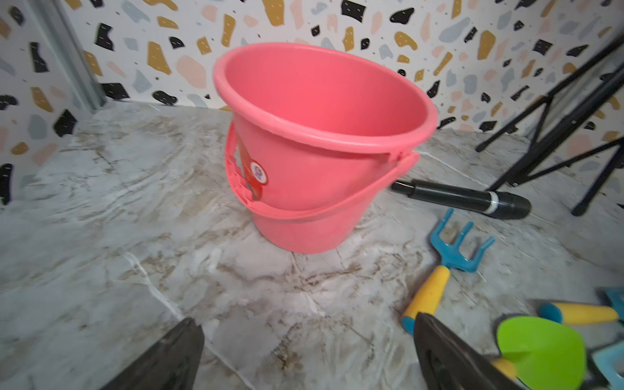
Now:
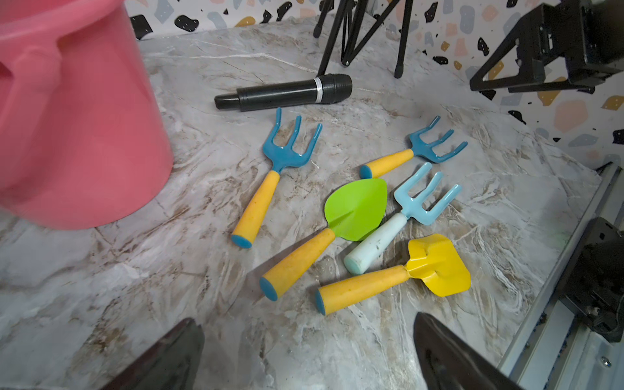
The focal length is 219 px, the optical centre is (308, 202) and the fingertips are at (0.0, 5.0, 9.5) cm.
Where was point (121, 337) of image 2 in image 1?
[297, 364]
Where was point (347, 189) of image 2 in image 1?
[528, 323]
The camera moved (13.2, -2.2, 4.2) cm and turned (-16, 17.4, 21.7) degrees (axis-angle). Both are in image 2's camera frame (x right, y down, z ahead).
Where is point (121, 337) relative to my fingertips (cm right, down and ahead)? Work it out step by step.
In image 1: (297, 364)
Lens distortion: small
With the camera's turn undone = (297, 364) rotated by (16, -17.4, -21.7) degrees = (279, 292)
Parallax in x = 279 − 121 = 158 px
Pixels from centre = 279 − 308 = -29 px
Depth = (focal length × move right − pixels from centre × move ahead) / parallax = (219 × 13.2 − (-29) × 4.2) / 158 = (2890.8 − (-121.8)) / 158 = 3012.6 / 158 = 19.1 cm
Right of the camera ≈ -16.4 cm
Down from the camera ≈ 11.0 cm
From the fingertips = (right, down, depth) − fingertips = (-16.4, 11.0, 19.1) − (0.0, 5.0, 9.5) = (-16.4, 6.0, 9.6) cm
Between the fingers? no
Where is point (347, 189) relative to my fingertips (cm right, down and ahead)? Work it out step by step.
In image 1: (528, 323)
Lens distortion: small
With the camera's turn undone = (528, 323) rotated by (16, -17.4, -21.7) degrees = (427, 183)
Parallax in x = 427 − 347 = 80 px
Pixels from centre = 427 − 308 = 119 px
Depth = (focal length × move right − pixels from centre × move ahead) / parallax = (219 × 13.2 − 119 × 4.2) / 80 = (2890.8 − 499.8) / 80 = 2391 / 80 = 29.9 cm
Right of the camera = (x − centre x) × depth / focal length = (347 − 308) × 29.9 / 219 = 5.3 cm
Down from the camera = (y − centre y) × depth / focal length = (189 − 202) × 29.9 / 219 = -1.8 cm
From the fingertips = (right, down, depth) − fingertips = (5.3, -1.8, 29.9) − (0.0, 5.0, 9.5) = (5.3, -6.8, 20.4) cm
Between the fingers? no
